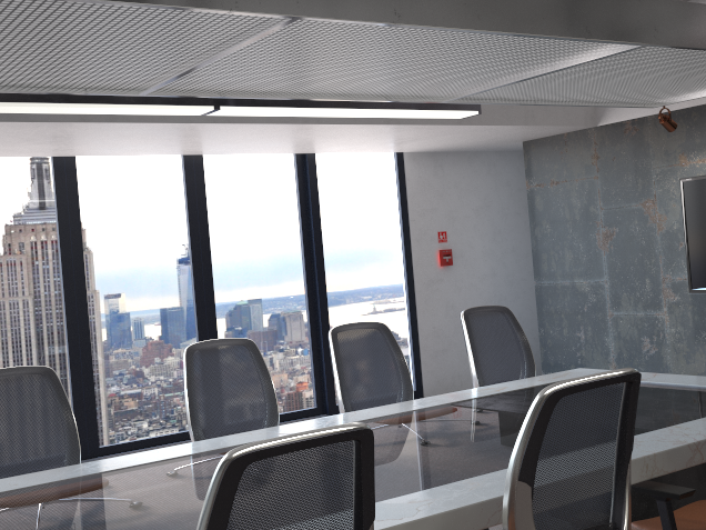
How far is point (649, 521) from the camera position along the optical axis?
144 inches

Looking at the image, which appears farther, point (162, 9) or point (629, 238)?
point (629, 238)

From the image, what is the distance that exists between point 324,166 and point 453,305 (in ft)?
6.75

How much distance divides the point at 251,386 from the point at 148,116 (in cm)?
232

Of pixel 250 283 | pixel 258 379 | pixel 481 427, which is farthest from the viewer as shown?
pixel 250 283

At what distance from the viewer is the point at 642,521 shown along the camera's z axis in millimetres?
3666

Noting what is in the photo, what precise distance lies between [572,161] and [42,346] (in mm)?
4995

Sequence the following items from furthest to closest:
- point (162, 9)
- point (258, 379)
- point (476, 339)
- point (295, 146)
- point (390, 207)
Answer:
point (390, 207)
point (295, 146)
point (476, 339)
point (258, 379)
point (162, 9)

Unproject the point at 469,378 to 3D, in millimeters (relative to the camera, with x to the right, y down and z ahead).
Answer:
(1226, 1195, 10376)

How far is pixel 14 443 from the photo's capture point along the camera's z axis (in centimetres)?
442

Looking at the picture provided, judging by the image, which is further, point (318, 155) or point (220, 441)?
point (318, 155)

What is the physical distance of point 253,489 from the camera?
226cm

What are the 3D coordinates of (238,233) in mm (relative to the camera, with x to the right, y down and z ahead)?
(-1055, -287, 9091)

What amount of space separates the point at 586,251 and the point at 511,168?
197 centimetres

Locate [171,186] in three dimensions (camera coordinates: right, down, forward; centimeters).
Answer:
(-160, -70, 876)

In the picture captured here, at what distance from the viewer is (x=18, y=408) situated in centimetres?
448

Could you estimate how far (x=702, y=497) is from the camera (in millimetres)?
4602

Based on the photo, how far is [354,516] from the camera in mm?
2431

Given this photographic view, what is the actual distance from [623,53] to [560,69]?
0.94 feet

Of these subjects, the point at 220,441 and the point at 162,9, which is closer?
the point at 162,9

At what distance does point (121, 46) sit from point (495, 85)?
199 cm

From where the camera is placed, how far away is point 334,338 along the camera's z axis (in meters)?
5.46

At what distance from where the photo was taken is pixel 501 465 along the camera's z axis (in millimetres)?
3556
